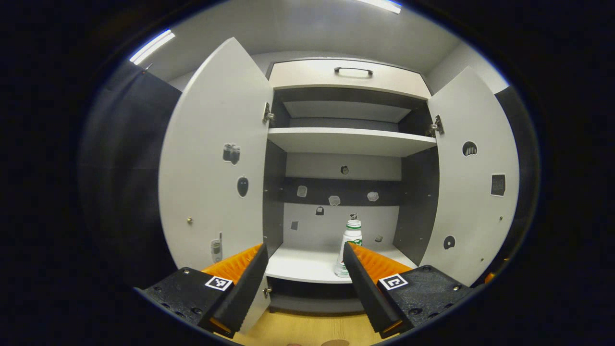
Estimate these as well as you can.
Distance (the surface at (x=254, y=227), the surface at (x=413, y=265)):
51.0 cm
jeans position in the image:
not in view
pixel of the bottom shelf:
(x=298, y=266)
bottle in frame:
true
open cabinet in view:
true
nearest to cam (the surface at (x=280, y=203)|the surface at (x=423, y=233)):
the surface at (x=423, y=233)
